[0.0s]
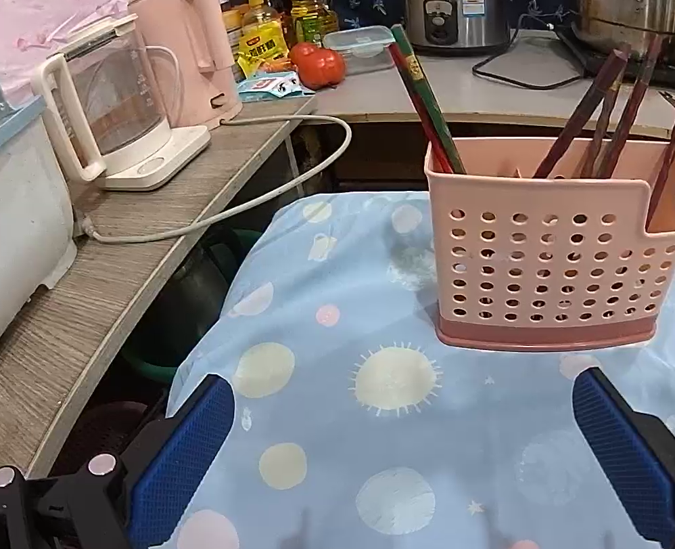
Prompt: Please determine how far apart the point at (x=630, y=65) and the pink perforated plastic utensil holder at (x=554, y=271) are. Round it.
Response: I'd say 64 cm.

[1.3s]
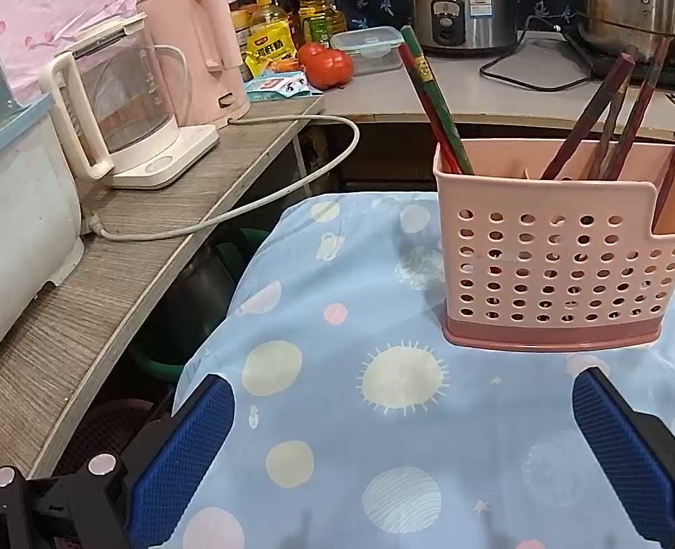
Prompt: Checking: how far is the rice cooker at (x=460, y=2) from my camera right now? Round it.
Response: The camera is 68 cm from the rice cooker at (x=460, y=2).

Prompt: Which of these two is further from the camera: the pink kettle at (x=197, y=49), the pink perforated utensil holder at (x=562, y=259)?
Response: The pink kettle lies farther out.

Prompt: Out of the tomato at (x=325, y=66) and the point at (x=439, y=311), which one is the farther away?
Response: The tomato at (x=325, y=66) is farther.

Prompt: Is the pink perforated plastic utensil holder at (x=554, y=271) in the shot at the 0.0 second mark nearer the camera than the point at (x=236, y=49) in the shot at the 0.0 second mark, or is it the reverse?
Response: The pink perforated plastic utensil holder at (x=554, y=271) in the shot at the 0.0 second mark is nearer the lens.

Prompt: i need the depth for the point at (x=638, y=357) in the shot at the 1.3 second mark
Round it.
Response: About 25 cm.

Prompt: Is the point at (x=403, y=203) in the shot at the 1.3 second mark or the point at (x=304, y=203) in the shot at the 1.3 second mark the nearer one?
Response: It looks like the point at (x=403, y=203) in the shot at the 1.3 second mark is nearer.

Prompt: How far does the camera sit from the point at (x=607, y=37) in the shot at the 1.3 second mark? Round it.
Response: That's 58 cm.

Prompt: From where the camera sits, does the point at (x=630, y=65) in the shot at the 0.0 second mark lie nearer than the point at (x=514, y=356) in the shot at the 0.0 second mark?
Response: No.

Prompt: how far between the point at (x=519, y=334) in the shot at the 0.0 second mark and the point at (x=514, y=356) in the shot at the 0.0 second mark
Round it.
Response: I'd say 2 cm.

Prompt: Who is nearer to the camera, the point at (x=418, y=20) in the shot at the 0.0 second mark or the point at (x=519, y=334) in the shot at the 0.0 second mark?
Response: The point at (x=519, y=334) in the shot at the 0.0 second mark.

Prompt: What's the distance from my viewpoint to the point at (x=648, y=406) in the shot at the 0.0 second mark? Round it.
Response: The depth is 22 cm.

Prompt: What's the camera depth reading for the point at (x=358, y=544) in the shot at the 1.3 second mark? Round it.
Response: Around 22 cm.

